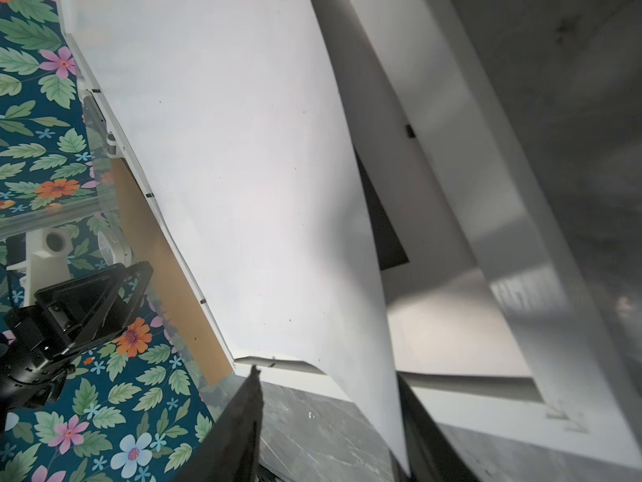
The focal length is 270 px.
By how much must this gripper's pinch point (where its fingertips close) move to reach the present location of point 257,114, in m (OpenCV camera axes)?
(-0.029, -0.104, 0.030)

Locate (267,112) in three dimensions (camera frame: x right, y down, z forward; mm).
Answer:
(-24, -55, 120)

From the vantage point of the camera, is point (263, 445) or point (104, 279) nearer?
point (104, 279)

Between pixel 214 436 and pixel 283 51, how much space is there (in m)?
0.12

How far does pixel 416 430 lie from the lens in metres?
0.07

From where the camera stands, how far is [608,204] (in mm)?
81

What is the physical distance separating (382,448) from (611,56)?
0.25 metres

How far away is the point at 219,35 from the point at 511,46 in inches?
4.65

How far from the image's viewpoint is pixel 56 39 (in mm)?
419

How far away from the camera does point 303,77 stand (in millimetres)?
99

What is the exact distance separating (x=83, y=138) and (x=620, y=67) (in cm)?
84.5

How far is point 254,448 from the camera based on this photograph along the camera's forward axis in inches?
3.44

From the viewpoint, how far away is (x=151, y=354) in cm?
79.6

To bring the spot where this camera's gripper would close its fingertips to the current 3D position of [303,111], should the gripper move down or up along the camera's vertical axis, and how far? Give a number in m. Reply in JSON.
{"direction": "up", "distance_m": 0.096}

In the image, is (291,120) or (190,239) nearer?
(291,120)

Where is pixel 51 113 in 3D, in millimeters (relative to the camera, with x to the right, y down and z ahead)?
(-529, -235, 520)

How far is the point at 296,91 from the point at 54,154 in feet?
2.59

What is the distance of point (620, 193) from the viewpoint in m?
0.08

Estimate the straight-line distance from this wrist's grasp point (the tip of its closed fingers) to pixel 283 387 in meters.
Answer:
0.24

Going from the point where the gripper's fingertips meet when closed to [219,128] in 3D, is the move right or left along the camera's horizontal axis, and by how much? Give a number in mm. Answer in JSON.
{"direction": "left", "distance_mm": 58}

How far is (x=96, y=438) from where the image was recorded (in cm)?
68.4

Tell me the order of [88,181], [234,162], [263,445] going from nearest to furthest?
[234,162]
[263,445]
[88,181]

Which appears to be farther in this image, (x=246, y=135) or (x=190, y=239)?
(x=190, y=239)

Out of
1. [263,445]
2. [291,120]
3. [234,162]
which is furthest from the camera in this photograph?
[263,445]

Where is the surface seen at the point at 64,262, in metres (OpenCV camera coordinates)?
(-0.287, 0.022, 0.301)

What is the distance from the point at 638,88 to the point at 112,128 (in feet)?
1.33

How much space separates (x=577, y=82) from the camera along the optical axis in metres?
0.08
